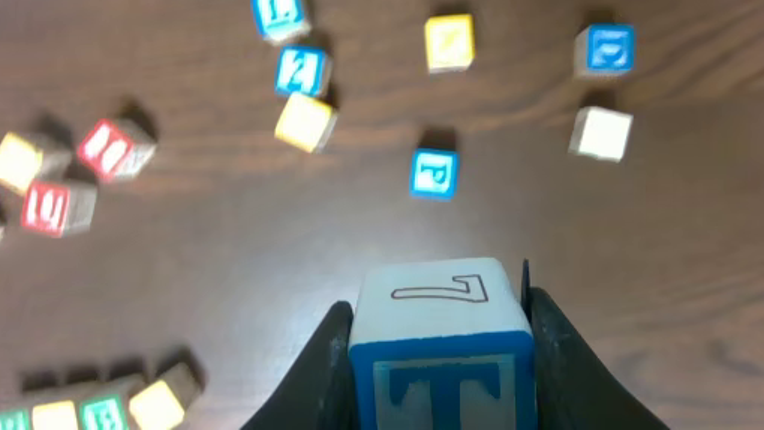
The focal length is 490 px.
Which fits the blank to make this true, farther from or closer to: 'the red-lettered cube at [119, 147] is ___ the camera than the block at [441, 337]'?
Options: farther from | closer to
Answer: farther from
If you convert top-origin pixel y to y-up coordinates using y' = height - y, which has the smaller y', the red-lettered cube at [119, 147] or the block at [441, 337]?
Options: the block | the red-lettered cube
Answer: the block
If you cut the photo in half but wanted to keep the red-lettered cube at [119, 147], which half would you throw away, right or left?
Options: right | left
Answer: right
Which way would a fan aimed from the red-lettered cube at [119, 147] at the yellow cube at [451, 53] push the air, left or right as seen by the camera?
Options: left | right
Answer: right
